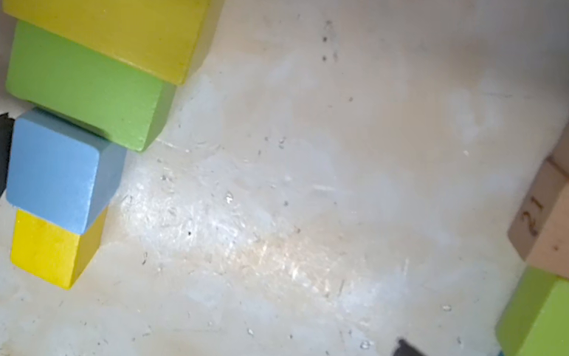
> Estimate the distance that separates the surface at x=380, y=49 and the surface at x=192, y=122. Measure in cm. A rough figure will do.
Roughly 6 cm
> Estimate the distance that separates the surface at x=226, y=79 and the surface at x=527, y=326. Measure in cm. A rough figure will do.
Roughly 11 cm
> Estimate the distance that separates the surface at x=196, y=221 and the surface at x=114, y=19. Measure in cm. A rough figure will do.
Roughly 8 cm
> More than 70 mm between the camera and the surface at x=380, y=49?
Yep
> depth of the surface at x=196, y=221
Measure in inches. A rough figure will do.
Roughly 7 in
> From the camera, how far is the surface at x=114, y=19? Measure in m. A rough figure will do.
Roughly 0.13 m
